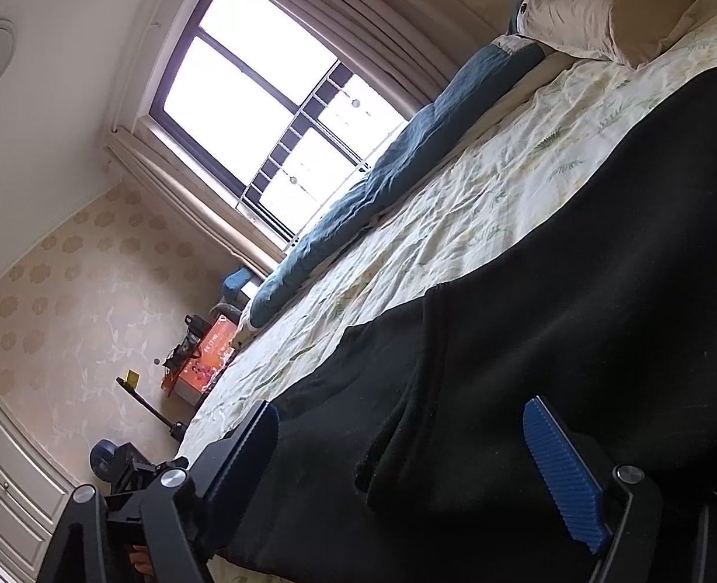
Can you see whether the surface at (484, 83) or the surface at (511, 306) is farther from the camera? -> The surface at (484, 83) is further.
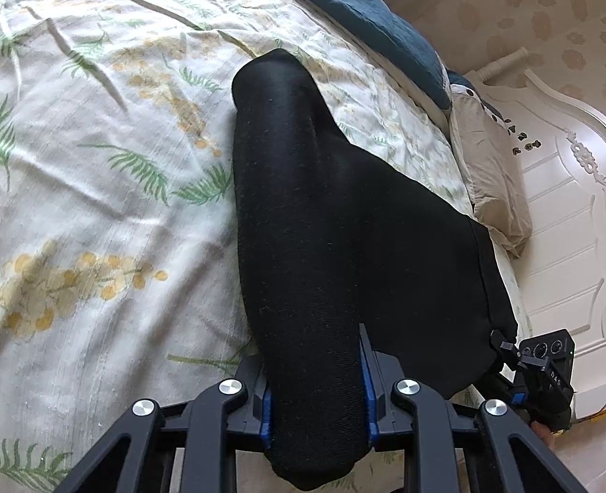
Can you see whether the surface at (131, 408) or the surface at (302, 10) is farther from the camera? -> The surface at (302, 10) is further.
